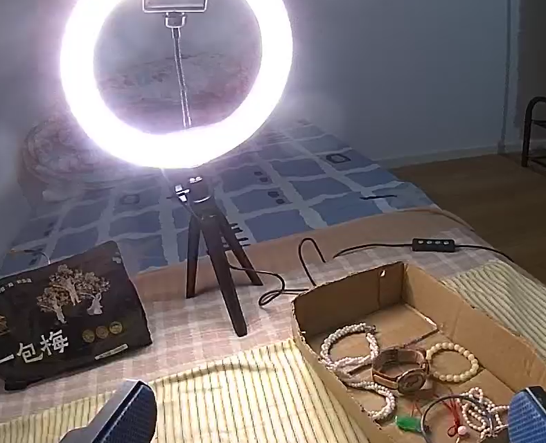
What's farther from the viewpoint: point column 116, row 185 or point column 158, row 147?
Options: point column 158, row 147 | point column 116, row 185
point column 116, row 185
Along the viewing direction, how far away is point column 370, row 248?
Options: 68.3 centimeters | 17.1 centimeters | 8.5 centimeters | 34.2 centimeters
68.3 centimeters
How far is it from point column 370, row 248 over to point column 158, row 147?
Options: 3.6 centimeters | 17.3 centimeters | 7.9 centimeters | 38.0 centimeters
38.0 centimeters
